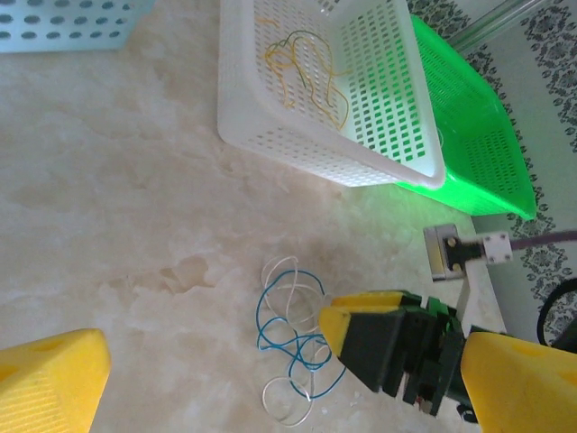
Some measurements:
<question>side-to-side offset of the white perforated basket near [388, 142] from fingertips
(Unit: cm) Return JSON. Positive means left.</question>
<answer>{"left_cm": -12.4}</answer>
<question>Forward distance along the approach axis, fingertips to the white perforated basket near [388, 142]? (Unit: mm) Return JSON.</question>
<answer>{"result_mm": 357}</answer>
